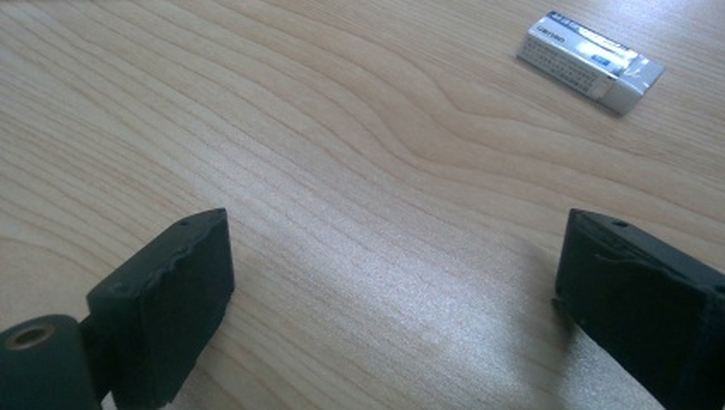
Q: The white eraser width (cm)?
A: ~2.0 cm
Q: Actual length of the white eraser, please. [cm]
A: ~4.2 cm
